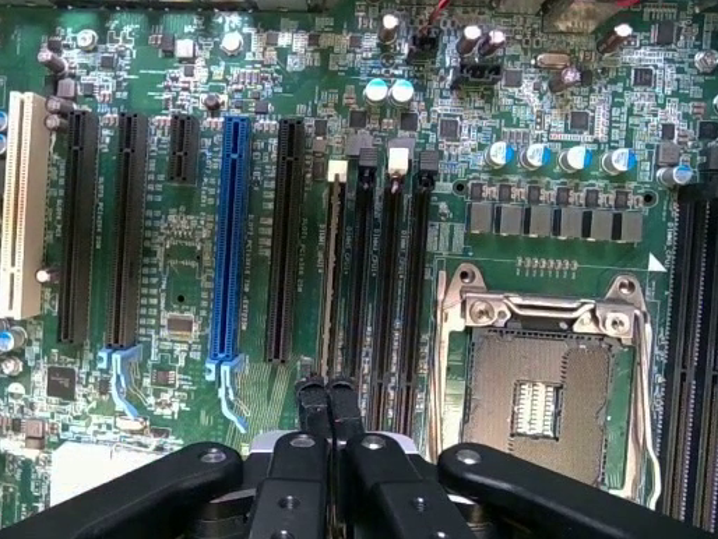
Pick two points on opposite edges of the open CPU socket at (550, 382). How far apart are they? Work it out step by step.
True span ≈ 7.4 cm
Endpoints: (432, 374), (648, 389)
Span in the image = √((648 - 432)² + (389 - 374)²) = 217 px
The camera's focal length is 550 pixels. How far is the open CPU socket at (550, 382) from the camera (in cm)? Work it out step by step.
Distance = focal length × true span / span in the image = 550 × 7.4 / 217 = 18.8 cm
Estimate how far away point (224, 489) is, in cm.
9.9
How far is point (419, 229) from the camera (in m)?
0.20
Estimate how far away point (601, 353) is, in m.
0.20
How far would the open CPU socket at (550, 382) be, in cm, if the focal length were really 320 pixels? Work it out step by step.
Distance = focal length × true span / span in the image = 320 × 7.4 / 217 = 10.9 cm
